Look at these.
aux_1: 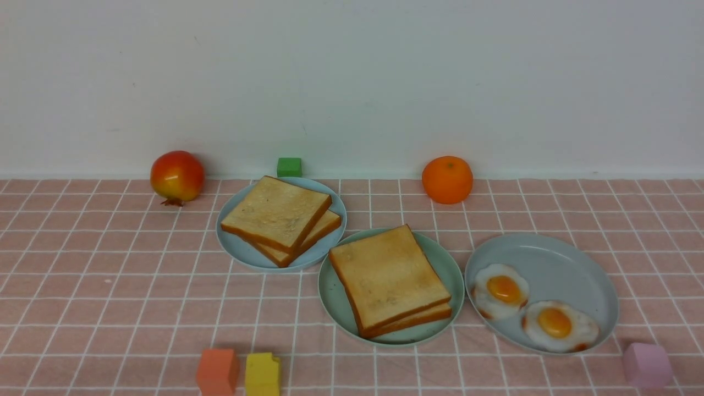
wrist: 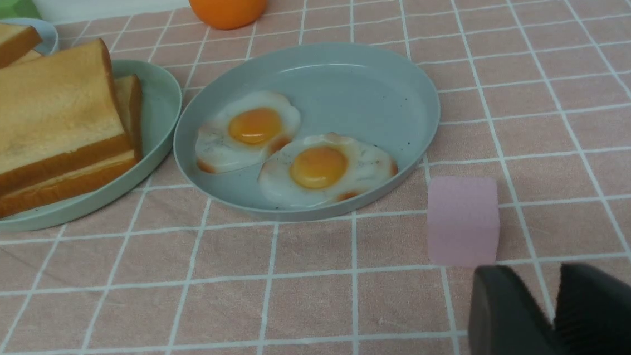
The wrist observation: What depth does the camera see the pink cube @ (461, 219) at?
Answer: 25.4 cm
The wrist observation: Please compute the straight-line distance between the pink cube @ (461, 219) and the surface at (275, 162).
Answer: 13.9 cm
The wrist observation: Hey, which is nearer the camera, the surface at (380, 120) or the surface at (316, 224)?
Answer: The surface at (316, 224)
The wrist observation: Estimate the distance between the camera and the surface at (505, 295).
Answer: 9.4 cm
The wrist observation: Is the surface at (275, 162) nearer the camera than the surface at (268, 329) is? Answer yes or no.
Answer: No
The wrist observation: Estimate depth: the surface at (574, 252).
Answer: 26.8 cm
